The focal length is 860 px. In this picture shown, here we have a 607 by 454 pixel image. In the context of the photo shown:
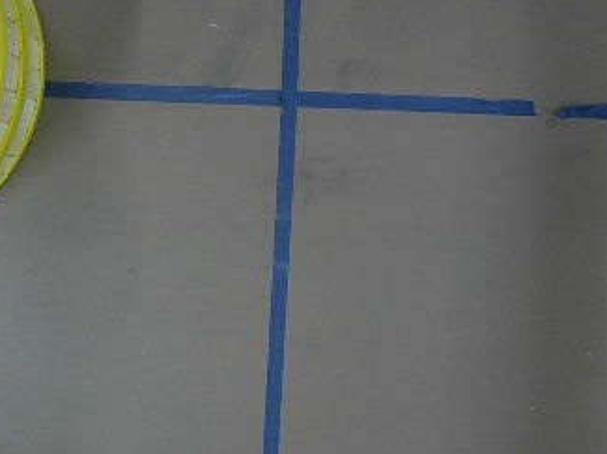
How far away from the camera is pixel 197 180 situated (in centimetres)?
52.3

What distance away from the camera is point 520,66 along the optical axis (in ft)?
1.766

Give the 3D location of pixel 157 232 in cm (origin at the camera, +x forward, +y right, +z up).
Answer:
(52.5, -8.9, -0.3)

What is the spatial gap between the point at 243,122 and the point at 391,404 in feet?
0.654

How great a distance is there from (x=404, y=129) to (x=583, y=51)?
121 mm

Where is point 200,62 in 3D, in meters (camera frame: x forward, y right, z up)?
(0.514, -0.062, 0.100)

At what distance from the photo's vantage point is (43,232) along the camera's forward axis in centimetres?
51.6

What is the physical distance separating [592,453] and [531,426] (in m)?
0.044

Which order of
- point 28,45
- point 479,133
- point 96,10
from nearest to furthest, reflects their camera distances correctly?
point 28,45 < point 96,10 < point 479,133

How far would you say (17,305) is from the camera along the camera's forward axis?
520mm

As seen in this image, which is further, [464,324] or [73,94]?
[464,324]

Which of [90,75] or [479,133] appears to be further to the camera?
[479,133]

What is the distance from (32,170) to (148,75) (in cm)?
9.1

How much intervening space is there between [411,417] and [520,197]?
0.154m

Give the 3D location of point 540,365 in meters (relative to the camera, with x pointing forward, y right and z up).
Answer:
(0.564, 0.148, -0.086)

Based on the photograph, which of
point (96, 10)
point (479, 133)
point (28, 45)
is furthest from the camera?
point (479, 133)

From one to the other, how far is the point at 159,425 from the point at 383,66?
261mm

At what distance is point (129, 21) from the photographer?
0.506m

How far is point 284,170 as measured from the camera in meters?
0.529

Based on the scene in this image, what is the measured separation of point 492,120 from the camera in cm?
54.0

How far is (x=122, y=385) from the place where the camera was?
0.534 metres

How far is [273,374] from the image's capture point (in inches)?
21.44
